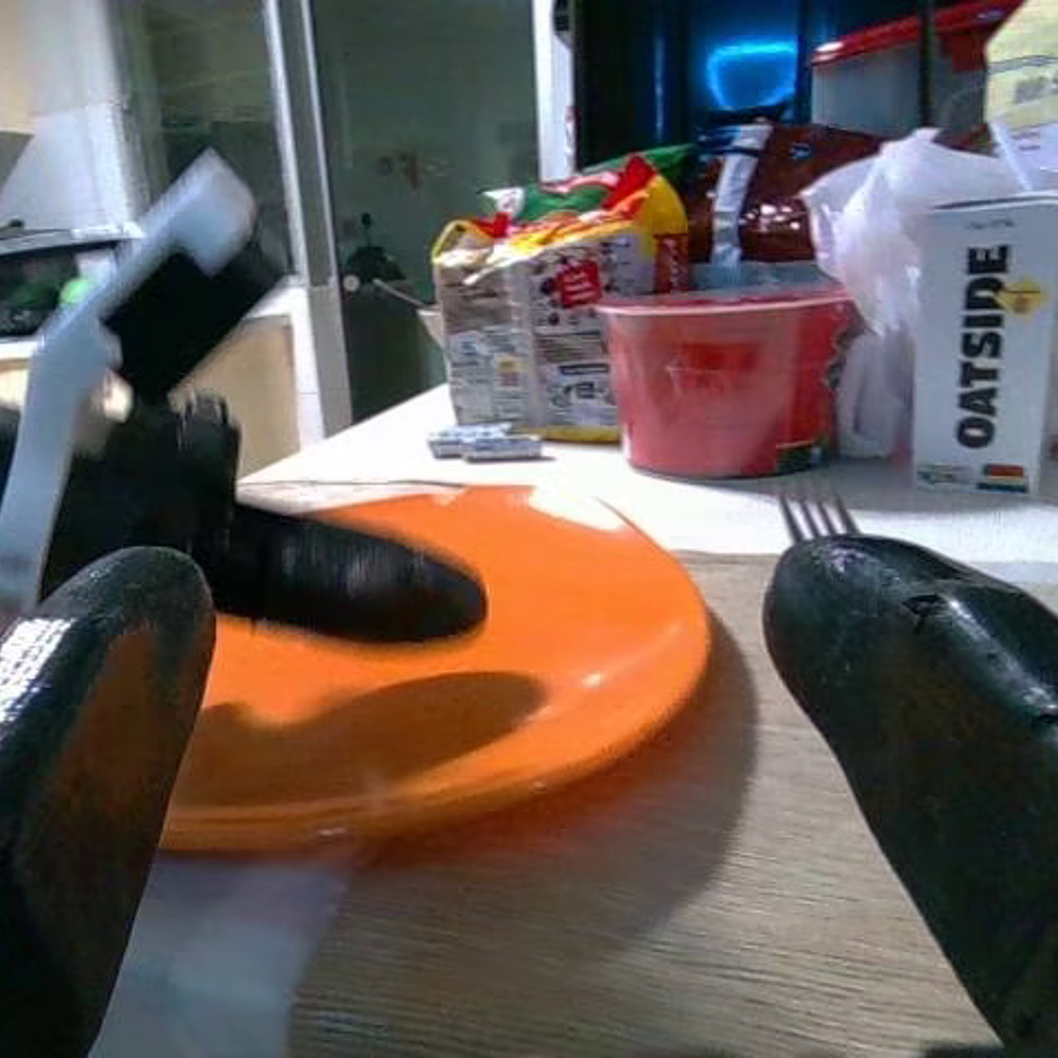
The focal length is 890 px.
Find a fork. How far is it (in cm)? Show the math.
Location: (812, 512)
Edge pixels: (782, 514), (846, 507)
Apparent size = sqrt((846 - 782)^2 + (514 - 507)^2) = 64 px
Physical size: about 2.7 cm
Depth = focal length * physical size / apparent size = 890 * 2.7 / 64 = 37.5 cm
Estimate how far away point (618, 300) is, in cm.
45.9
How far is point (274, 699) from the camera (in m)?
0.225
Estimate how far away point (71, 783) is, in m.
0.065
